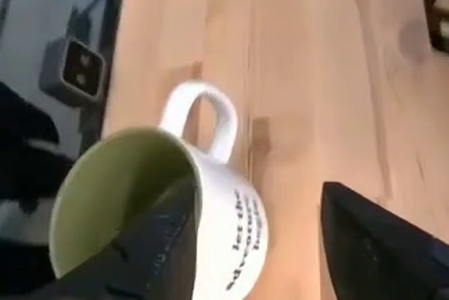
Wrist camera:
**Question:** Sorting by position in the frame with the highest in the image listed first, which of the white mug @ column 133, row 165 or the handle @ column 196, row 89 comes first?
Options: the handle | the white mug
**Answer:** the handle

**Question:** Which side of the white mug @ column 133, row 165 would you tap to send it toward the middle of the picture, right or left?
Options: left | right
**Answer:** left

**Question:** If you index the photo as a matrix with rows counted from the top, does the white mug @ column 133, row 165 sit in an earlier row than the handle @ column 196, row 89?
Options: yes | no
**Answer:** no

